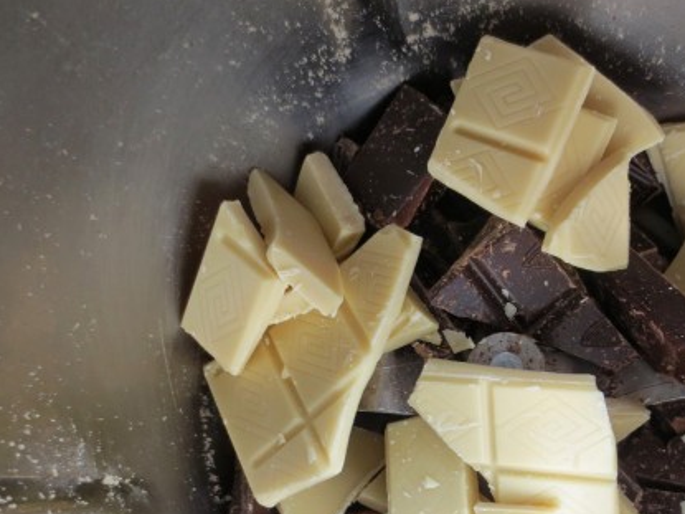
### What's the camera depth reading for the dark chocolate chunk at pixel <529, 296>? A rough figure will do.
24 cm

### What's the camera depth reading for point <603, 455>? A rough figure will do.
23 cm

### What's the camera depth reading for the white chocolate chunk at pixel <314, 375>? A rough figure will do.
23 cm

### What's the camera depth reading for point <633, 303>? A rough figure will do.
24 cm

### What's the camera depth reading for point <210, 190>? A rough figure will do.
24 cm

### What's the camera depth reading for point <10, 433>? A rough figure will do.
21 cm

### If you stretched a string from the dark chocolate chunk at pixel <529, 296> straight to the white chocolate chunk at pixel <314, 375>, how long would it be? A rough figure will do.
4 cm

